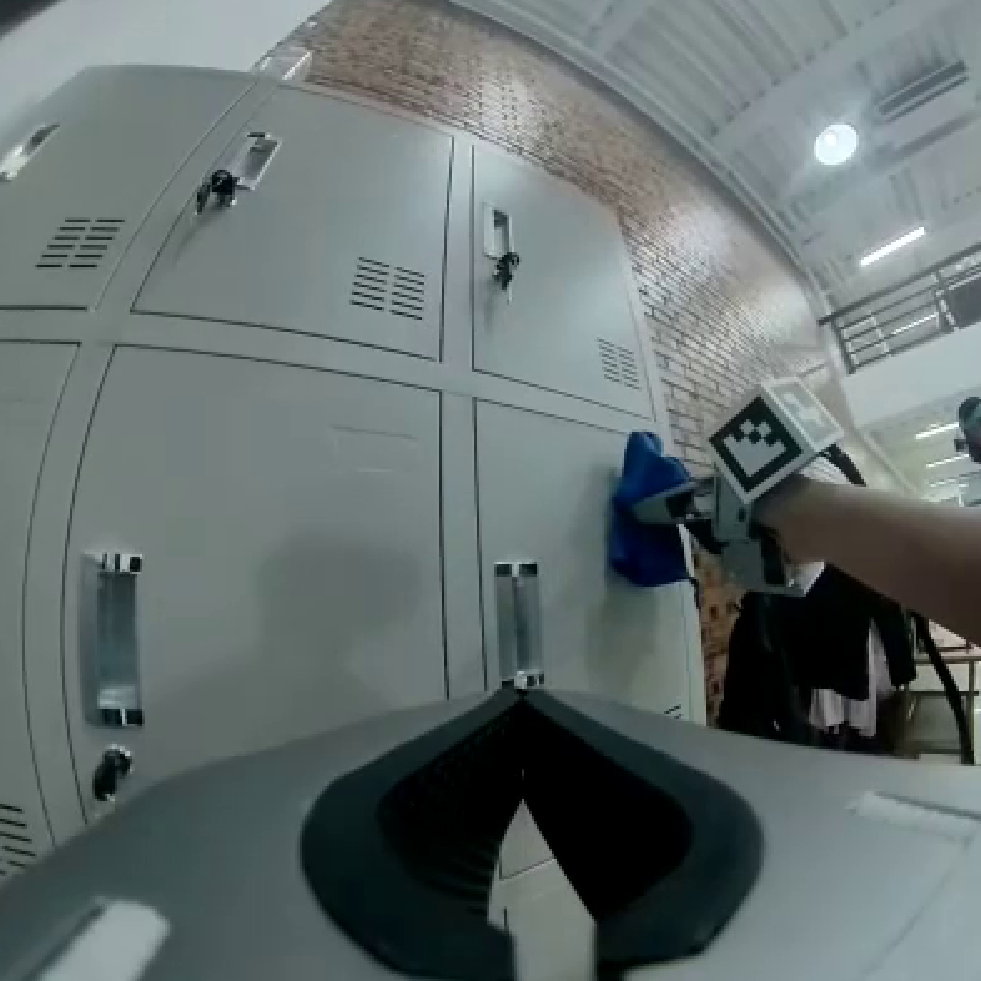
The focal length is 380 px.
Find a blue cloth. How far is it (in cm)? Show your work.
Location: (650, 555)
Edge pixels: (649, 433), (649, 585)
Span in pixels = 585 - 433 = 152 px
True span ~ 15.4 cm
Distance = focal length * true span / span in pixels = 380 * 15.4 / 152 = 38.5 cm
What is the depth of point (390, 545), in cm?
26.6
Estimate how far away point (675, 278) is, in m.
1.709
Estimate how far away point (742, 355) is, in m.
1.925
